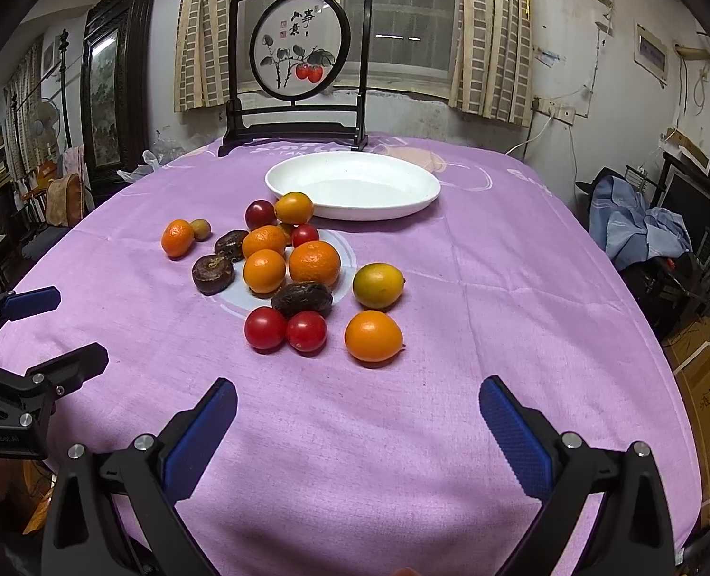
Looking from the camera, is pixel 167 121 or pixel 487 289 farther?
pixel 167 121

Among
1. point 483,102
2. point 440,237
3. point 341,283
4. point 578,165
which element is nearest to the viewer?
point 341,283

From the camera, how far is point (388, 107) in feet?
3.581

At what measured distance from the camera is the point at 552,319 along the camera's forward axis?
230mm

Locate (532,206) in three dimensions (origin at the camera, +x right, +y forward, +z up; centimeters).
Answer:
(31.1, 43.0, 14.5)

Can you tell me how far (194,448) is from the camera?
0.223 ft

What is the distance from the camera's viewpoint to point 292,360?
198mm

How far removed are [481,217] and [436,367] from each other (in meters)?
0.271

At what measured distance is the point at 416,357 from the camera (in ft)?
0.663

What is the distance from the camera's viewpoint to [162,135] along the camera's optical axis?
4.188 feet

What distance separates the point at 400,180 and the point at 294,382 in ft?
1.267

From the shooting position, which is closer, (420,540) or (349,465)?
(420,540)

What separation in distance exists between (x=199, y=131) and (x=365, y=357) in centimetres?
162.6

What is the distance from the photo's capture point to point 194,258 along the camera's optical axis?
0.293 m

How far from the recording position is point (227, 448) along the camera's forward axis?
140 mm

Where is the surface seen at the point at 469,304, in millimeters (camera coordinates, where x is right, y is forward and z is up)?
(102, 246, -14)

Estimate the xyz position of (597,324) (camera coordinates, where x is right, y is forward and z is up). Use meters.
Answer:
(0.254, 0.225, -0.036)

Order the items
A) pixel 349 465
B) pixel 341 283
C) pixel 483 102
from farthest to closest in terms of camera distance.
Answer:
1. pixel 483 102
2. pixel 341 283
3. pixel 349 465

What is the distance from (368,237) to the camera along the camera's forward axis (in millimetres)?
328

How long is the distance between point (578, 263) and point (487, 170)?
0.323 m

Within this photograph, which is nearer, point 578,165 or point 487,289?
point 487,289

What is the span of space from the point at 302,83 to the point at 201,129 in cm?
104.5

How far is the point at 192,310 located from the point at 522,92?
122.3cm
